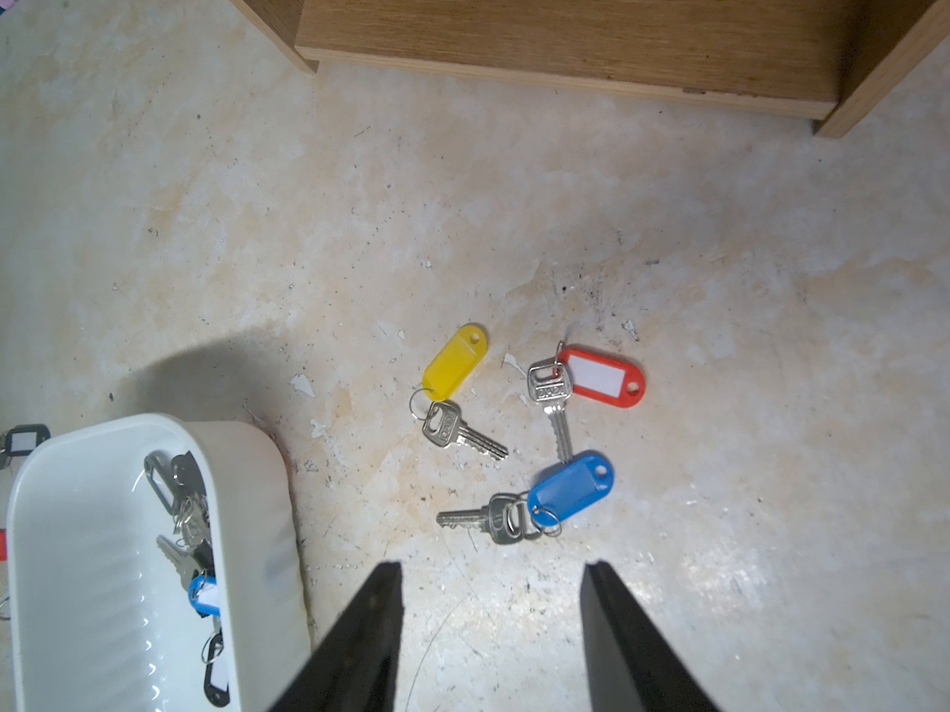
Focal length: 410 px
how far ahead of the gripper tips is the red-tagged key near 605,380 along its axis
126 mm

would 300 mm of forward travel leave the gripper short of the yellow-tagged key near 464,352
nope

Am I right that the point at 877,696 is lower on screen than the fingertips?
yep

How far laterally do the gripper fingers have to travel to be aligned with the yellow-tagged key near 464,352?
left: 8 mm

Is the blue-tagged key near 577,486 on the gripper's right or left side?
right

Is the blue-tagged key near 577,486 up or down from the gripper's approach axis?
down

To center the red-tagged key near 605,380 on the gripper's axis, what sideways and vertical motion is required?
right: 68 mm; down: 20 mm

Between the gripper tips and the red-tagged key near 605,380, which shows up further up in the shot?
the red-tagged key near 605,380

